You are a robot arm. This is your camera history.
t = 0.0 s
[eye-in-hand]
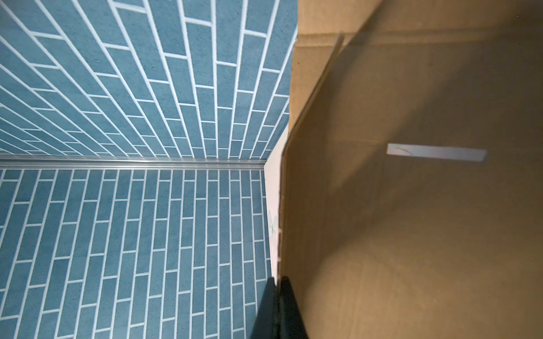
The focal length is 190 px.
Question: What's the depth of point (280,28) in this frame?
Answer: 293 millimetres.

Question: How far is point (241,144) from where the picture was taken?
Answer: 640 millimetres.

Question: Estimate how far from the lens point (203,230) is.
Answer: 670 millimetres.

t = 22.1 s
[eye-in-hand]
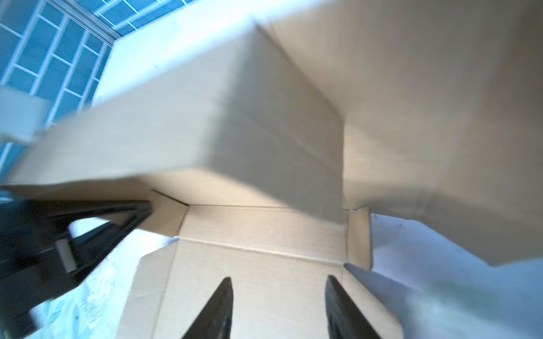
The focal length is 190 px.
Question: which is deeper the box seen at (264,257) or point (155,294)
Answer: Point (155,294).

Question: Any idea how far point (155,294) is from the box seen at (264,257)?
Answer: 159 millimetres.

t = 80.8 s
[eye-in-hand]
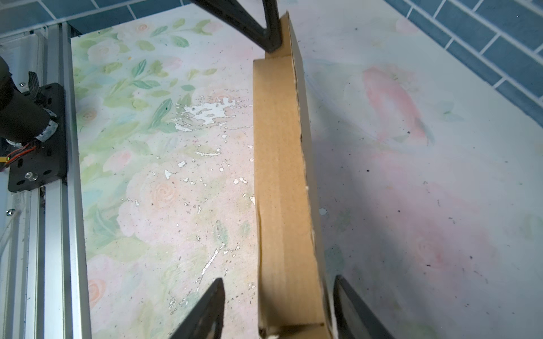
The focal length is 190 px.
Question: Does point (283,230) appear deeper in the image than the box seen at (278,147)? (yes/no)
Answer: No.

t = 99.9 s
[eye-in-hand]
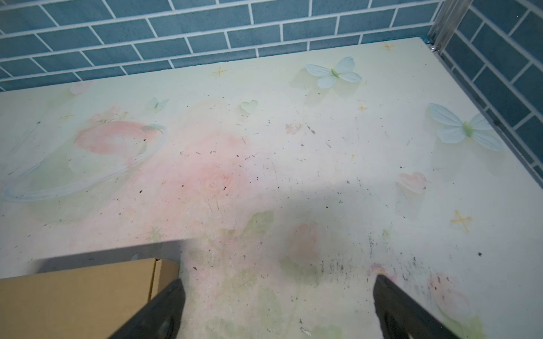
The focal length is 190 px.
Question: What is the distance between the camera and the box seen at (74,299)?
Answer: 196 millimetres.

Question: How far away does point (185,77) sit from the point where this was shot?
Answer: 436 millimetres.

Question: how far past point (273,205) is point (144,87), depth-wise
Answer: 162 millimetres.

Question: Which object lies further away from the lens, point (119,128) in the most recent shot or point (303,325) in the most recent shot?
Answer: Point (119,128) in the most recent shot.

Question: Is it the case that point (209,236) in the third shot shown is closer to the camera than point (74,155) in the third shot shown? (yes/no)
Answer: Yes.

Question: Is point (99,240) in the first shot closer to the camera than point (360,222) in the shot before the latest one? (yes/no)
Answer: No.

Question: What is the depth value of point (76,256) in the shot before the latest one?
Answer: 248 millimetres.

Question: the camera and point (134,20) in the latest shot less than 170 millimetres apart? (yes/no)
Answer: No.

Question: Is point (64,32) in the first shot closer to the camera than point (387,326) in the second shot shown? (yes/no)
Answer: No.

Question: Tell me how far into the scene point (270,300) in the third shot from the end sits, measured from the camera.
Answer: 168 millimetres.

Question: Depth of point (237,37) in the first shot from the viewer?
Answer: 299 millimetres.

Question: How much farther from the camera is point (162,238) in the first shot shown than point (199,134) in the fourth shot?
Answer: 281 millimetres.

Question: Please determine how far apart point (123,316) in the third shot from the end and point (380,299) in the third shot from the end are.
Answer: 307 millimetres.

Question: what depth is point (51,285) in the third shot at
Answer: 236 millimetres.

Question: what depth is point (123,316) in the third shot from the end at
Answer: 247 millimetres.

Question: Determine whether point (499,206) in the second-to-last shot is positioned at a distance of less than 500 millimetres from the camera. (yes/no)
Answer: Yes.

